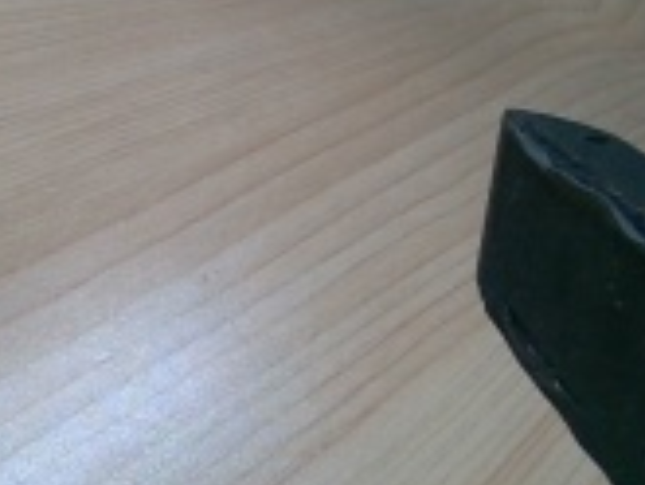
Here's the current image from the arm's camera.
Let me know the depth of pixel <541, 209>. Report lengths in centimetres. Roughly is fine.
The depth is 10 cm.
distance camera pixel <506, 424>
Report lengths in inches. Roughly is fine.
The camera is 8 in from pixel <506, 424>.
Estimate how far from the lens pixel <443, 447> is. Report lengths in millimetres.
The depth is 204 mm.
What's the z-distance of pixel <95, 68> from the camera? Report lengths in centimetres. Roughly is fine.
24 cm from the camera.
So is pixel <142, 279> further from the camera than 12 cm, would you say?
Yes
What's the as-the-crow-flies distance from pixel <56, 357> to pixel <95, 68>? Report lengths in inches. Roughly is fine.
Looks like 4 in.
